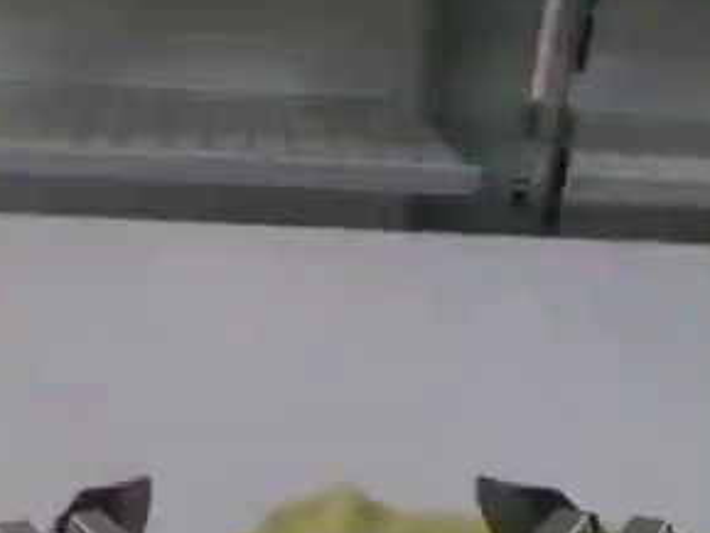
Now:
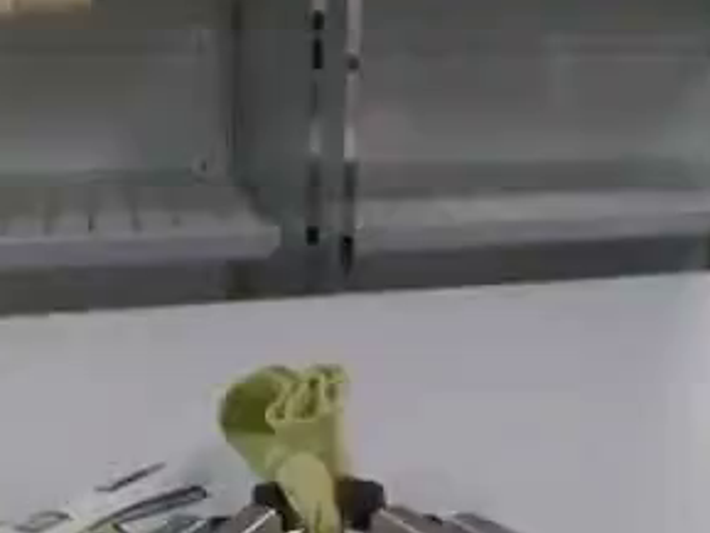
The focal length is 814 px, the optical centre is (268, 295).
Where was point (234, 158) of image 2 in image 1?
[429, 94]
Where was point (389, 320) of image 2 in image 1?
[637, 268]
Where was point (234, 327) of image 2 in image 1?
[480, 258]
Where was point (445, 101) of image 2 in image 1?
[660, 51]
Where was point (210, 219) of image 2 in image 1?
[408, 153]
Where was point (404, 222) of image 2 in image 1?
[610, 174]
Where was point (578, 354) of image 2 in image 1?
out of view
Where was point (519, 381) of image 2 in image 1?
out of view
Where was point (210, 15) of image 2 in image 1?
out of view
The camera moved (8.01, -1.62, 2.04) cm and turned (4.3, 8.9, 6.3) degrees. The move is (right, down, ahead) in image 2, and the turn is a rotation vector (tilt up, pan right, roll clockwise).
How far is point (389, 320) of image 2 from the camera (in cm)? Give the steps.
Same point in image 1: (637, 268)
Lens distortion: small
With the camera's turn undone = (637, 268) rotated by (-4.3, -8.9, -6.3) degrees = (492, 298)
Disparity in x = 492 - 389 = 103 px
Pixels from centre = 492 - 268 = 224 px
Depth = (focal length · move right - pixels from centre · move ahead) / disparity = (814 · 8.01 - 224 · 2.04) / 103 = (6520.14 - 456.96) / 103 = 6063.18 / 103 = 58.9 cm
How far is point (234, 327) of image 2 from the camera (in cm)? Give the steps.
Same point in image 1: (480, 258)
Lens distortion: small
With the camera's turn undone = (480, 258) rotated by (-4.3, -8.9, -6.3) degrees = (347, 304)
Disparity in x = 347 - 234 = 113 px
Pixels from centre = 347 - 268 = 79 px
Depth = (focal length · move right - pixels from centre · move ahead) / disparity = (814 · 8.01 - 79 · 2.04) / 113 = (6520.14 - 161.16) / 113 = 6358.98 / 113 = 56.3 cm
